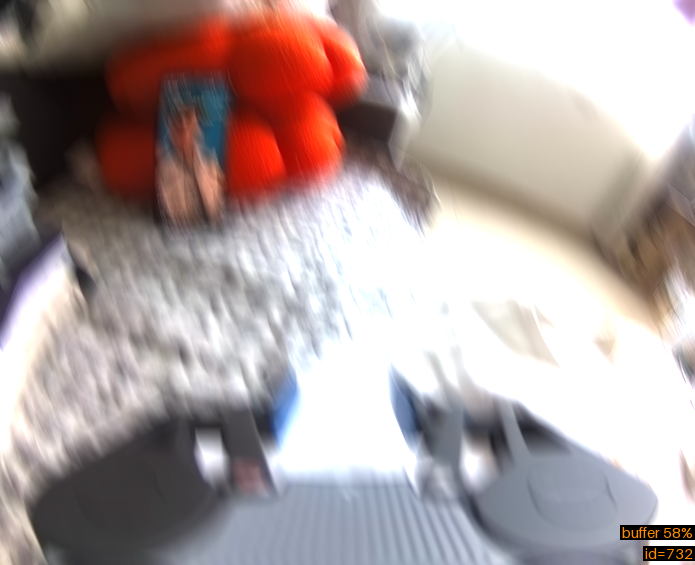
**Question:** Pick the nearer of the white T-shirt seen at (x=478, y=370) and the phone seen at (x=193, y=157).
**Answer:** In this photo, of the white T-shirt seen at (x=478, y=370) and the phone seen at (x=193, y=157), the one closer to the camera is the white T-shirt.

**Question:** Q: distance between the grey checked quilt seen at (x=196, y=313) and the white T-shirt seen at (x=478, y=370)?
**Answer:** The grey checked quilt seen at (x=196, y=313) and the white T-shirt seen at (x=478, y=370) are 7.9 inches apart.

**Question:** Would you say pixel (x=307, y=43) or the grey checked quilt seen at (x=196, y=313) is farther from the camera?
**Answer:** Comparing how far pixel (x=307, y=43) and the grey checked quilt seen at (x=196, y=313) are from the camera, the farther is pixel (x=307, y=43).

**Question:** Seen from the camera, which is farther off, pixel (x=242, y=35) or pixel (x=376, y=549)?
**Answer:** Between pixel (x=242, y=35) and pixel (x=376, y=549), the greater distance from the camera belongs to pixel (x=242, y=35).

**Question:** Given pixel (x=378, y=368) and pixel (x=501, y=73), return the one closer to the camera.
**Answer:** From the camera's viewpoint, the closer of pixel (x=378, y=368) and pixel (x=501, y=73) is pixel (x=378, y=368).

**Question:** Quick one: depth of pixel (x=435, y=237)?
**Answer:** The z-distance from the camera to pixel (x=435, y=237) is 49.3 inches.

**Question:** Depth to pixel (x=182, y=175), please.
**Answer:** Relative to the camera, pixel (x=182, y=175) sits at a depth of 10.9 inches.

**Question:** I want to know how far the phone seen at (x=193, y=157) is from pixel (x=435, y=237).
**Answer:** Straight-line distance, the phone seen at (x=193, y=157) to pixel (x=435, y=237): 43.8 inches.

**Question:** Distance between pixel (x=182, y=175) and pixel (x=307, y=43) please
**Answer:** In the real scene, pixel (x=182, y=175) and pixel (x=307, y=43) are separated by 7.9 inches, point to point.

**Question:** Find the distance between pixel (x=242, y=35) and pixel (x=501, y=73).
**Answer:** A straight line from pixel (x=242, y=35) to pixel (x=501, y=73) would be 76.7 inches long.

